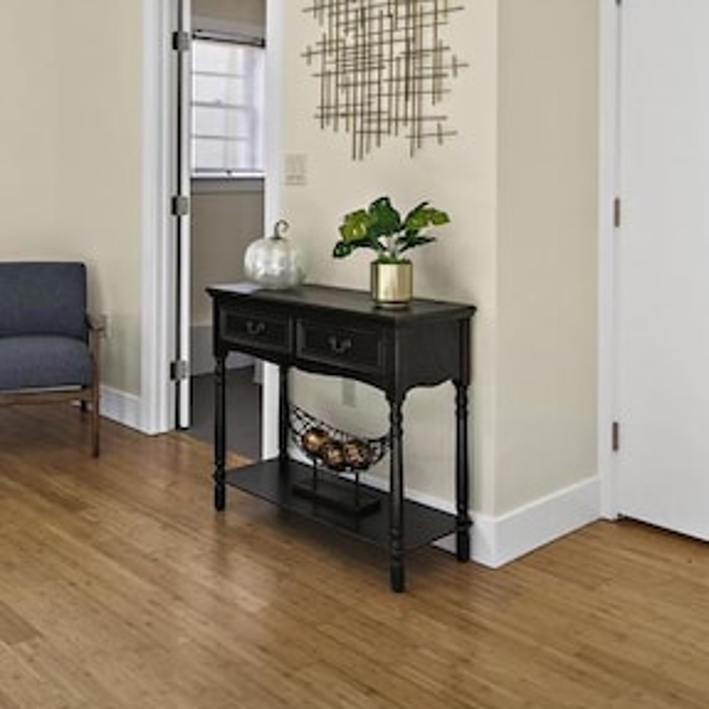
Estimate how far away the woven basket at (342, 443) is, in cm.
312.9
